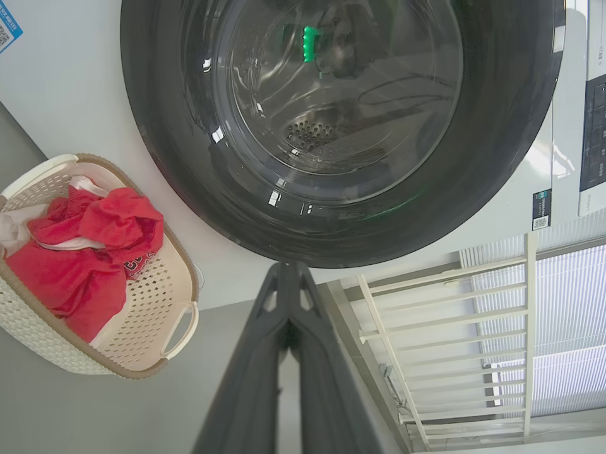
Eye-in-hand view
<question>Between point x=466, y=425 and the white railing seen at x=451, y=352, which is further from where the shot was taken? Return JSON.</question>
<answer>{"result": "point x=466, y=425"}</answer>
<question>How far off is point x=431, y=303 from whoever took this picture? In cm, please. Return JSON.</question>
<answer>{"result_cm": 180.9}</answer>
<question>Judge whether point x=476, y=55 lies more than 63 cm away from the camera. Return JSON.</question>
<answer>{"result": false}</answer>
